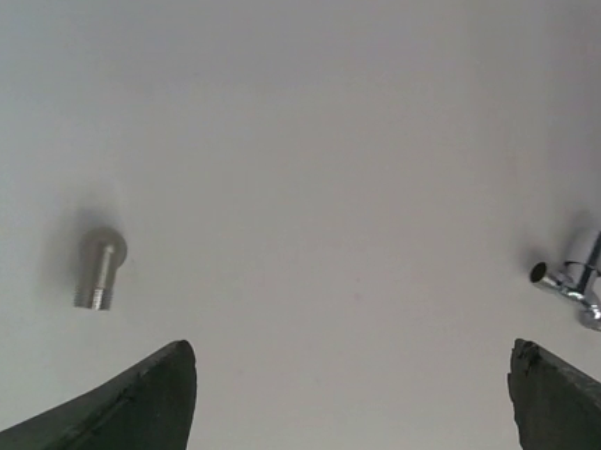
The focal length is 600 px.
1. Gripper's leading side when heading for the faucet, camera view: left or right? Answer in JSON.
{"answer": "right"}
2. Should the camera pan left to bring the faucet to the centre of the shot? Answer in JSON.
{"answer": "no"}
